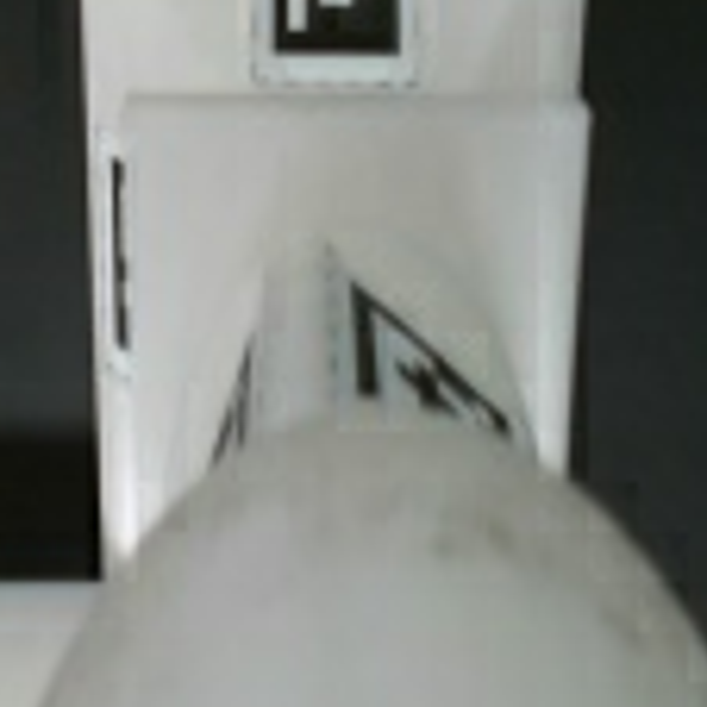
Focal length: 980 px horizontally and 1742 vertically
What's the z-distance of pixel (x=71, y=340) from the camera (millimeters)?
About 187mm.
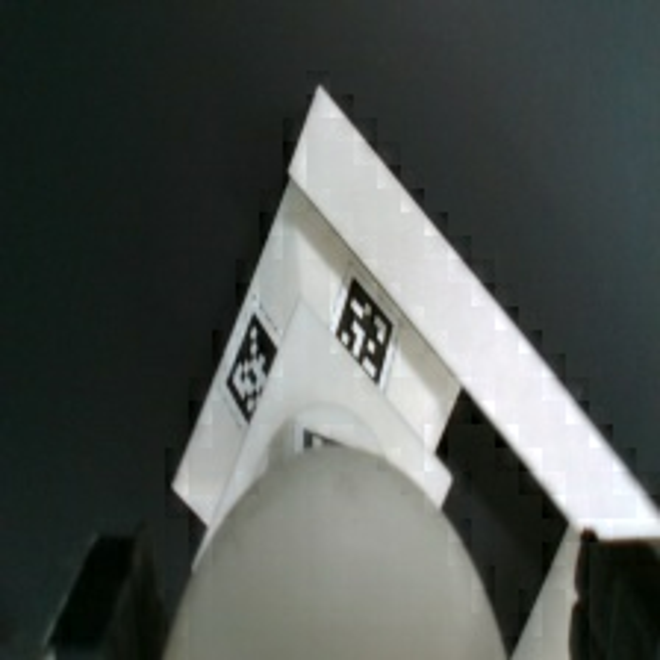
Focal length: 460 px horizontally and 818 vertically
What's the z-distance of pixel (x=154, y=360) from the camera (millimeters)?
About 195mm.
